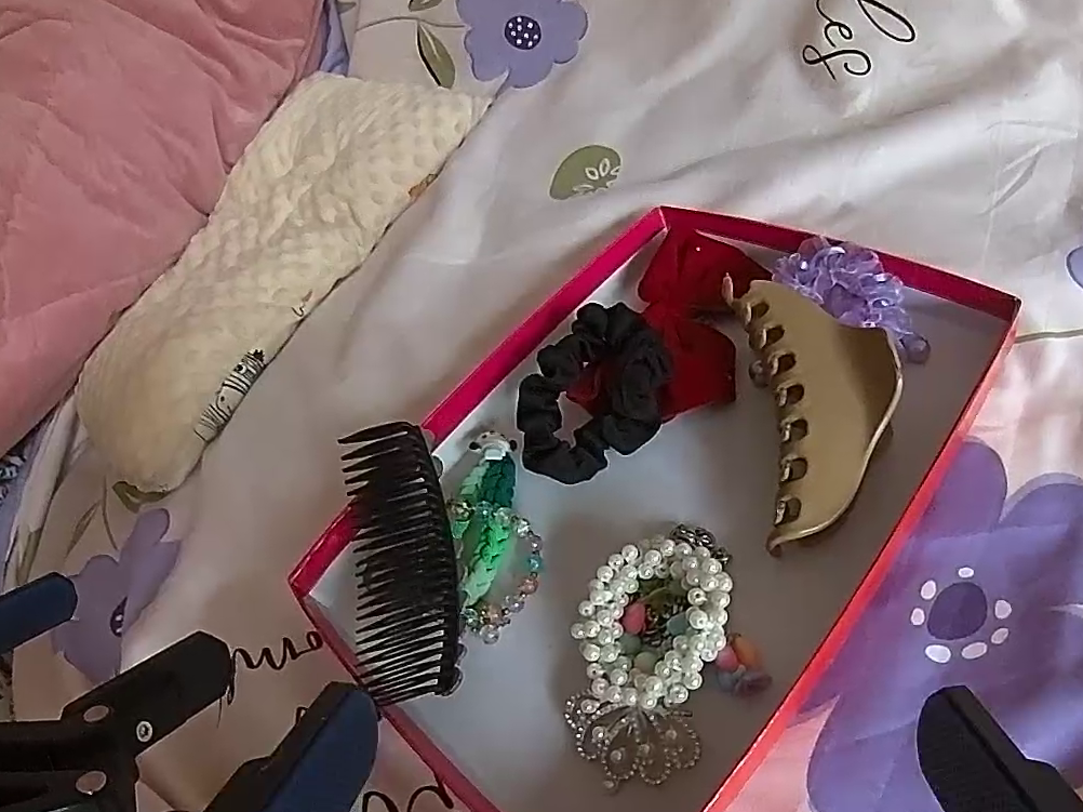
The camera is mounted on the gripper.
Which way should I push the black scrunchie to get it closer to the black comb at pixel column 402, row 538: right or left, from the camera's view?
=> Left
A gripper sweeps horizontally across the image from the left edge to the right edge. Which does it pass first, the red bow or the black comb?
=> The black comb
